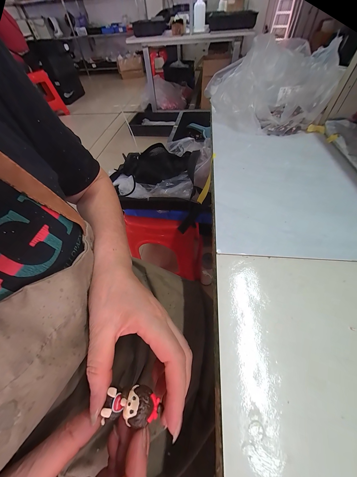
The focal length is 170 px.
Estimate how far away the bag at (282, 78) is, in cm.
40.9
